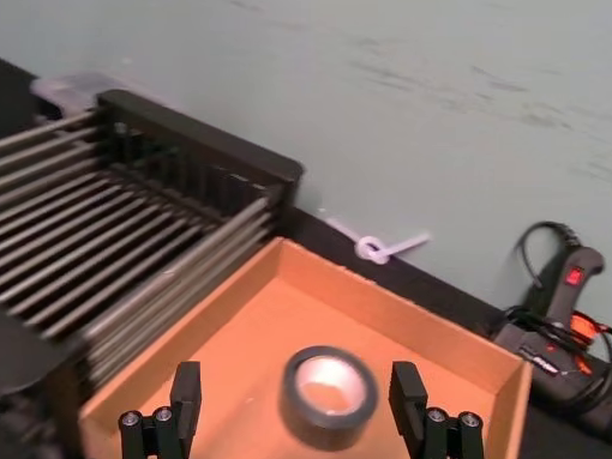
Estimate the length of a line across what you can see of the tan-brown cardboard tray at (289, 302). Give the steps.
Real span ~ 23.7 cm
Edge pixels: (140, 355), (529, 389)
Apparent span = sqrt((529 - 140)**2 + (389 - 355)**2) = 390 px
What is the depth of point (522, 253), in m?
0.38
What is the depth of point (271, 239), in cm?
38.6
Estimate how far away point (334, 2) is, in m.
0.39
